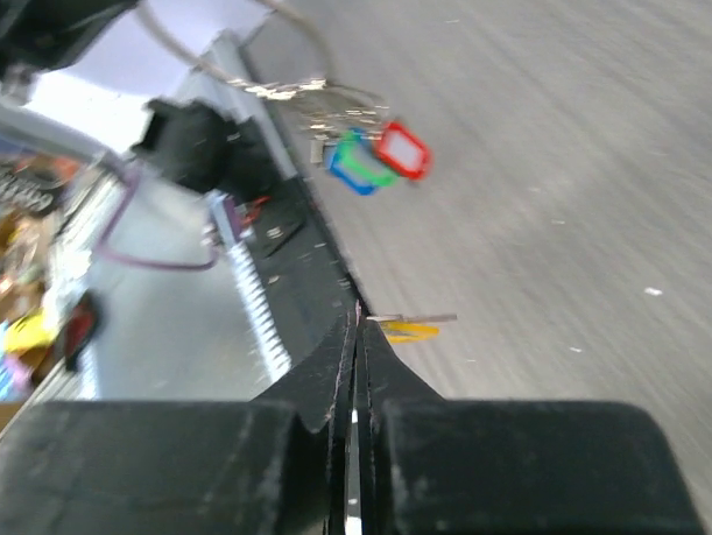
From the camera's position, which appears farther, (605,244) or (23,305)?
(23,305)

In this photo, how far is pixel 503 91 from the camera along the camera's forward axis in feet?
1.280

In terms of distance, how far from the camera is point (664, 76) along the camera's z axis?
1.034 ft

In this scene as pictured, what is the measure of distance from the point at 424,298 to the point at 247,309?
0.747 ft

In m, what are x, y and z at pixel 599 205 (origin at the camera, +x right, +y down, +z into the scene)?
(0.175, -0.044, 0.323)

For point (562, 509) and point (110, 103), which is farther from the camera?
point (110, 103)

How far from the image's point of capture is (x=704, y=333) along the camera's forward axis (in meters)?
0.270

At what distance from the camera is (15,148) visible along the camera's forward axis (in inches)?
33.41

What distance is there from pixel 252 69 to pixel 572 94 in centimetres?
44.8

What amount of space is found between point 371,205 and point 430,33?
185 millimetres

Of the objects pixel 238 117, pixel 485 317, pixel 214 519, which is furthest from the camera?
pixel 238 117

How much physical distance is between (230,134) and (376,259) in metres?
0.204

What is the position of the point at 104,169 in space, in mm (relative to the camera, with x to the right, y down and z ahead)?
(-425, -165, 772)

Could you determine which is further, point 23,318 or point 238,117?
point 23,318

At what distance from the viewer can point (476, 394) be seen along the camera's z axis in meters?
0.347

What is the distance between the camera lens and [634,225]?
306 millimetres

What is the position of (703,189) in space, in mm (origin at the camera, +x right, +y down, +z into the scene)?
(224, -50, 287)

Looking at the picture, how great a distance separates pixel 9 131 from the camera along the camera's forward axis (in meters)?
0.682

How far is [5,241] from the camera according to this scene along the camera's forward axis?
245.9 cm

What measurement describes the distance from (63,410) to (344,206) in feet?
1.459

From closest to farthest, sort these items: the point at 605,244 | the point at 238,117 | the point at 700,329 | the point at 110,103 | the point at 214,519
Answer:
the point at 214,519, the point at 700,329, the point at 605,244, the point at 110,103, the point at 238,117

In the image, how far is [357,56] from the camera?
1.684 feet

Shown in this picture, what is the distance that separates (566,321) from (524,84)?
0.202 meters
